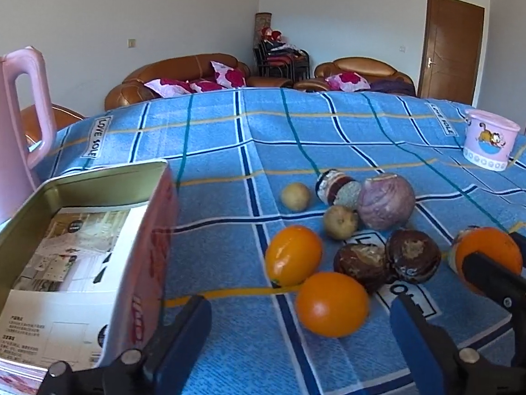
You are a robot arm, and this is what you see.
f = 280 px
Q1. Farther one, the orange at pixel (x=332, y=303) or the pink tin at pixel (x=491, y=134)?
A1. pink tin

Q2. To pick up the orange at pixel (x=332, y=303), how wide is it across (cm)? Just the number.
A2. 3.9

